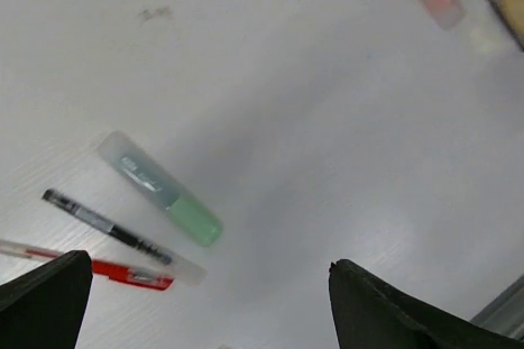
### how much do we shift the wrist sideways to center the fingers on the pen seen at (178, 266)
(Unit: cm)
left: 3.3cm

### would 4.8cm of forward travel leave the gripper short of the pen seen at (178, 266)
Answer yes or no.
yes

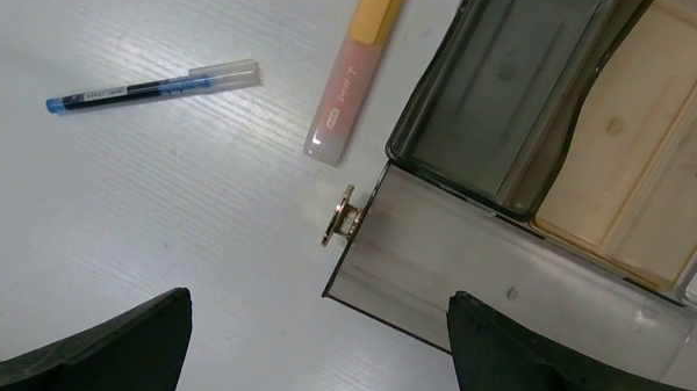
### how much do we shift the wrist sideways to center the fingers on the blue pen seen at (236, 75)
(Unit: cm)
left: 5.9cm

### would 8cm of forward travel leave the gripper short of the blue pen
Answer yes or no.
yes

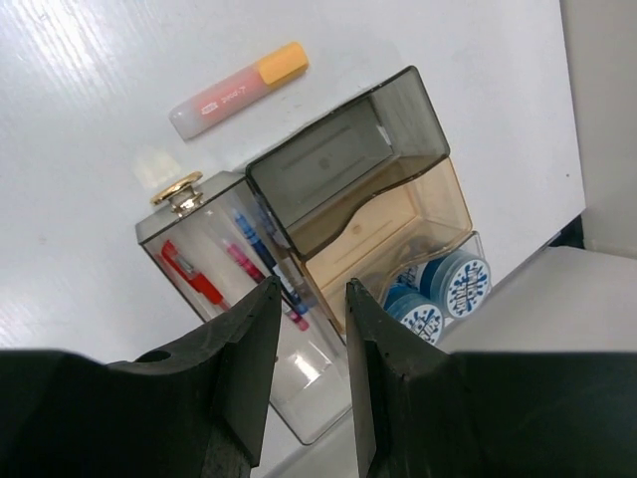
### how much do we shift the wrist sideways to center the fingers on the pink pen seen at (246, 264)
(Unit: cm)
left: 6.3cm

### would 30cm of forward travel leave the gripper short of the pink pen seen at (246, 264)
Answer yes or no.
no

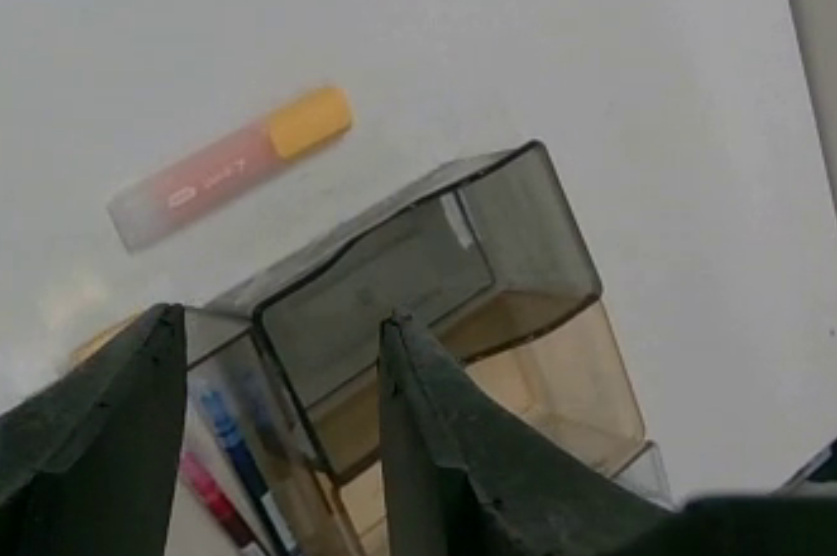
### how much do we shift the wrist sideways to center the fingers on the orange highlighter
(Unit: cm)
left: 5.0cm

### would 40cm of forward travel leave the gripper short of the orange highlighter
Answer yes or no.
no

